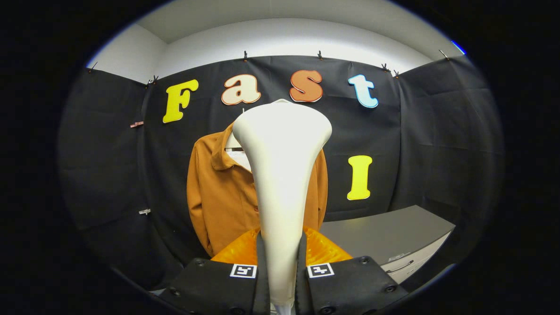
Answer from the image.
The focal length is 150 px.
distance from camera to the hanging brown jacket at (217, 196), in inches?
The depth is 16.2 in.

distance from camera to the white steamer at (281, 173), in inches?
The depth is 4.5 in.

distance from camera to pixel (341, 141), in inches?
The depth is 33.1 in.

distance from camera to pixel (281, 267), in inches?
The depth is 3.8 in.

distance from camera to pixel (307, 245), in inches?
The depth is 3.7 in.

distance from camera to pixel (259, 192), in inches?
The depth is 4.6 in.

